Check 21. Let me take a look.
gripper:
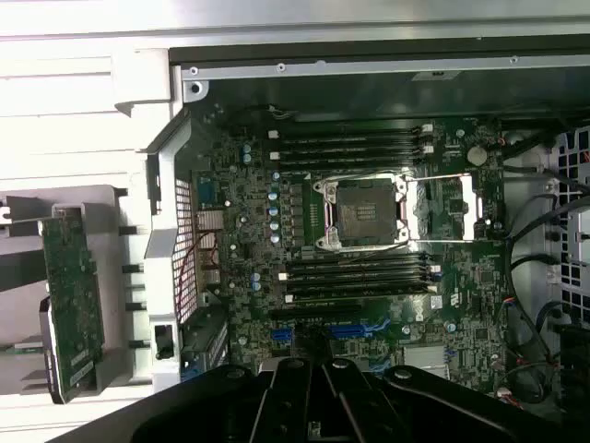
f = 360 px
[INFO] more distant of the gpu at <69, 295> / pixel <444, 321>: Pixel <444, 321>
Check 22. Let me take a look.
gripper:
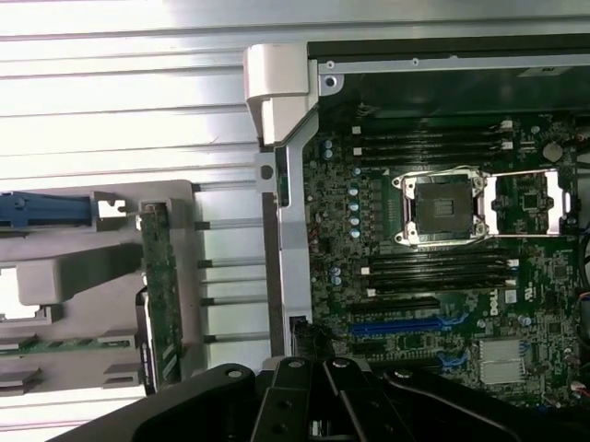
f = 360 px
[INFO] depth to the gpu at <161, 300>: 31.5 centimetres
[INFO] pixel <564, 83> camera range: 27.5 centimetres
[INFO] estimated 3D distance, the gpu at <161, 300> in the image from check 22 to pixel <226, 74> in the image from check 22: 23.4 centimetres
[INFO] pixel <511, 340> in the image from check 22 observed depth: 36.5 centimetres
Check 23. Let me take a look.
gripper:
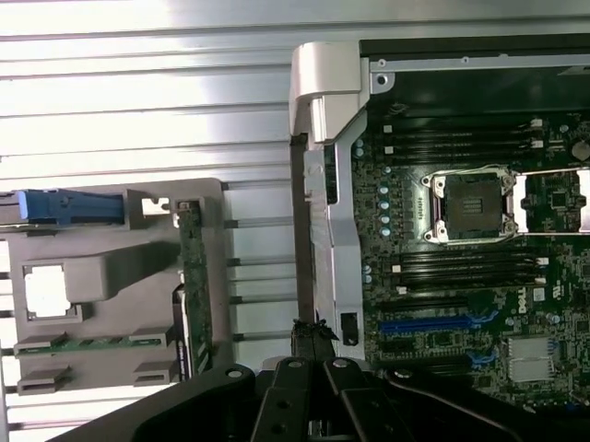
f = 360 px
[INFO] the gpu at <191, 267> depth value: 30.8 centimetres
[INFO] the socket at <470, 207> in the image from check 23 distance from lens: 36.4 centimetres
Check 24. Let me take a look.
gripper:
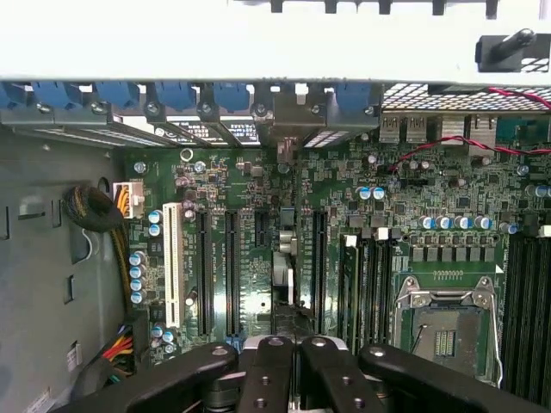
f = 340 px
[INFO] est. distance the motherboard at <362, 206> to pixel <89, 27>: 19.6 centimetres
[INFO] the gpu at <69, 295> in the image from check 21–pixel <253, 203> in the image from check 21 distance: 18.1 centimetres
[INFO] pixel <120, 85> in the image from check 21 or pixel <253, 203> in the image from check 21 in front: Pixel <120, 85> in the image from check 21
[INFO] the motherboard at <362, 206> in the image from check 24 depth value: 24.1 centimetres
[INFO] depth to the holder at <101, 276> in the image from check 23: 23.1 centimetres
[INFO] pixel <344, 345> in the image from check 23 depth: 21.4 centimetres
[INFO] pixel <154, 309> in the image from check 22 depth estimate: 30.2 centimetres
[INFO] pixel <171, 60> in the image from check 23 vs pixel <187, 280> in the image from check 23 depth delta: 7.1 centimetres
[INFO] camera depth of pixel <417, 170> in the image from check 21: 35.8 centimetres
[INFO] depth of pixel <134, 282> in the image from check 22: 37.0 centimetres
